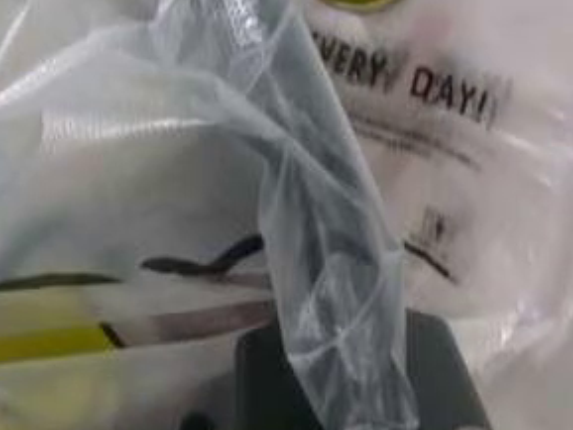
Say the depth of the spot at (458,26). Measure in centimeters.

About 35.2 cm.

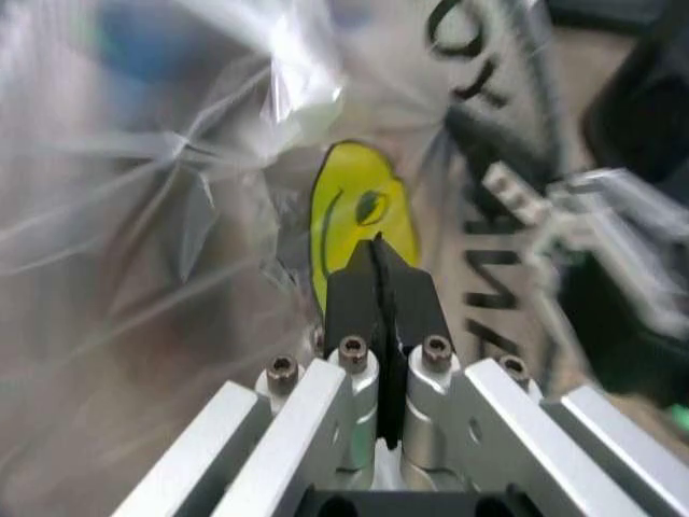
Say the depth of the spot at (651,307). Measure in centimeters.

About 11.8 cm.

